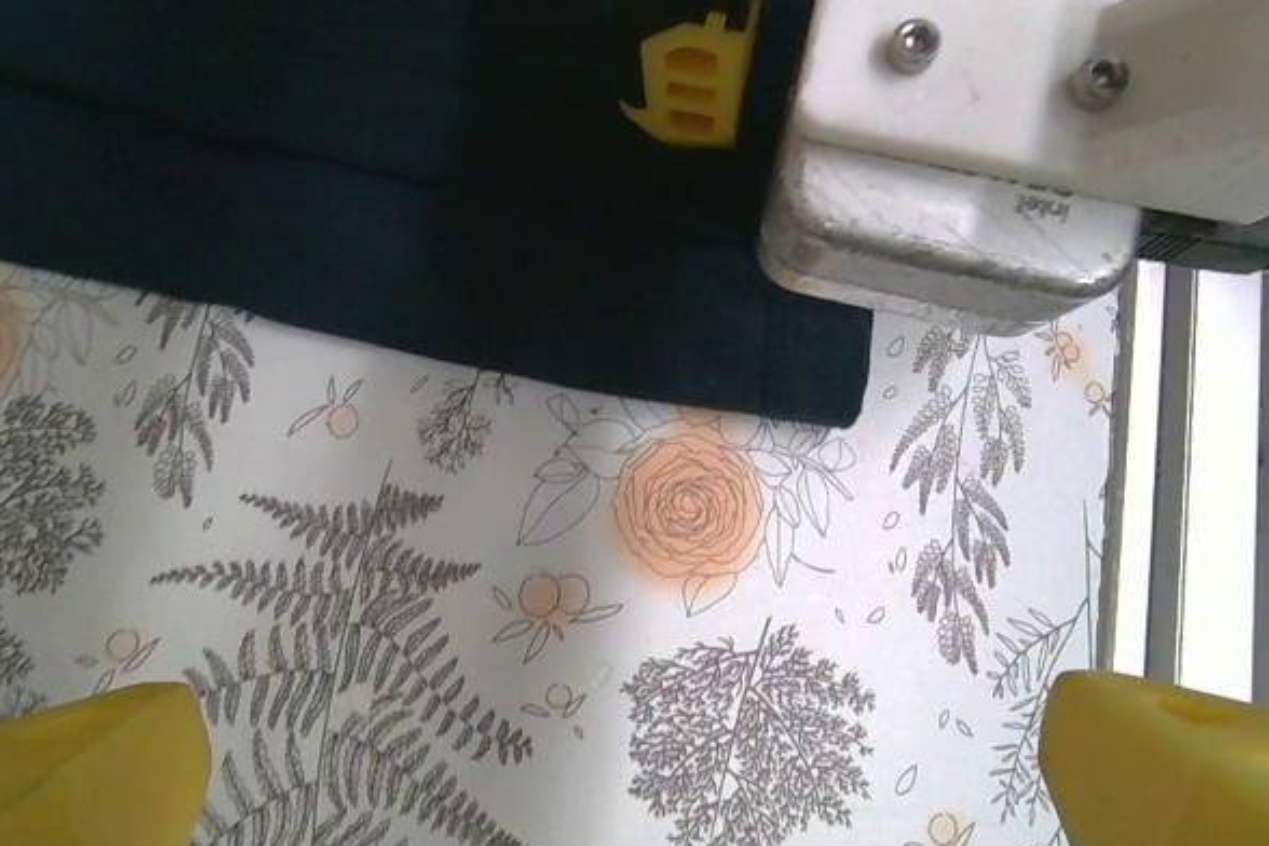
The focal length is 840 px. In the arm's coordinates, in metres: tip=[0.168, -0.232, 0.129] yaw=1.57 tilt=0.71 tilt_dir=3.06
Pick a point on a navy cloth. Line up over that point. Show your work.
Navy cloth: at (324, 111)
Where the gripper would land: (590, 668)
Gap right in the image ≈ -0.070 m
Gap up in the image ≈ 0.145 m
Image right, in the arm's axes = (cos(yaw), sin(yaw)) = (cos(1.57), sin(1.57)) = (0.001, 1.000)
Image up, in the arm's axes = (-sin(yaw), cos(yaw)) = (-1.000, 0.001)
Move = gap right · image right + gap up · image up = -0.070 · (0.001, 1.000) + 0.145 · (-1.000, 0.001) = (-0.145, -0.070) m
Target = tip + move = (0.168, -0.232) + (-0.145, -0.070) = (0.023, -0.302) m
Length of the move = √((-0.145)² + (-0.070)²) = 0.161 m
Lined up before moving (within 0.02 m)? 0.161 ≥ 0.02, so no
